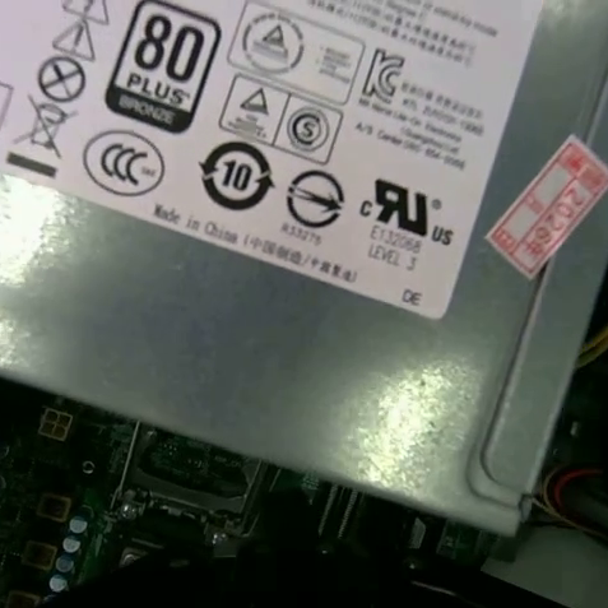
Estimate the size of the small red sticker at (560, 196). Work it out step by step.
Physical span ≈ 1.5 cm
Endpoints: (508, 259), (595, 156)
Span in the image = sqrt((595 - 508)^2 + (259 - 156)^2) = 135 px
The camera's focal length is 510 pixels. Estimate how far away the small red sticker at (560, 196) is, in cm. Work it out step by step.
Distance = focal length * physical span / span in the image = 510 * 1.5 / 135 = 5.7 cm
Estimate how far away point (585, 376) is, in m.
0.211
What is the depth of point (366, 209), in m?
0.052
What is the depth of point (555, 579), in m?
0.218
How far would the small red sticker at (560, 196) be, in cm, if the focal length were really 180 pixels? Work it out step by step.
Distance = focal length * physical span / span in the image = 180 * 1.5 / 135 = 2.0 cm
